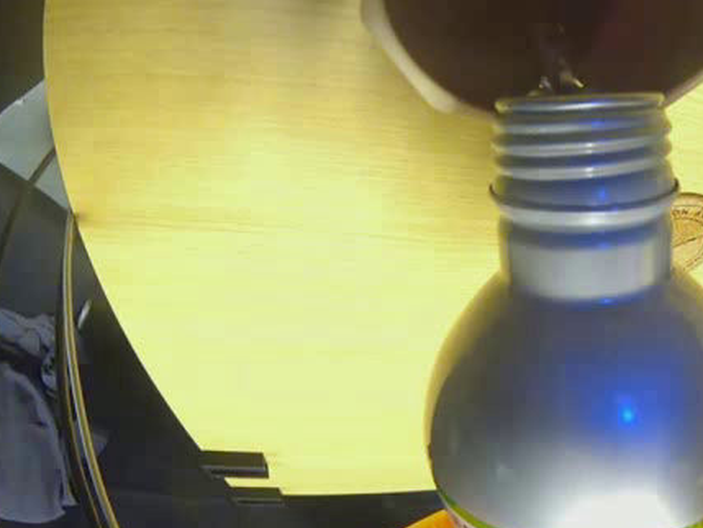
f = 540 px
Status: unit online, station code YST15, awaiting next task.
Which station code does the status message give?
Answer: Station code YST15
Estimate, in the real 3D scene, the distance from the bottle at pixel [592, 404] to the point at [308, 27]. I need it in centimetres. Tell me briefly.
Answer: Best guess: 20.3 cm.
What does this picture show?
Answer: It shows a close view of a silvery metal bottle with a threaded neck in front of a pale wooden tabletop with a curved edge.
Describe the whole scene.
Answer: A silvery metal bottle with a threaded neck stands out on the right, with a dark rounded shape close above its opening. Behind it is a pale wooden tabletop with a curved edge, and a round, brownish printed disc is partly visible at the right. Dark surroundings and some greyish fabric can be seen on the left.
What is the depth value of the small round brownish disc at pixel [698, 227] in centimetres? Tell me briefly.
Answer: Estimated at 28.7 cm.
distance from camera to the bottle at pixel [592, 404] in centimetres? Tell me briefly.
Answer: It's 6.6 cm away.
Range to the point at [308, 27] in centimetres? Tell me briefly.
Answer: It's roughly 20.8 cm from the lens.
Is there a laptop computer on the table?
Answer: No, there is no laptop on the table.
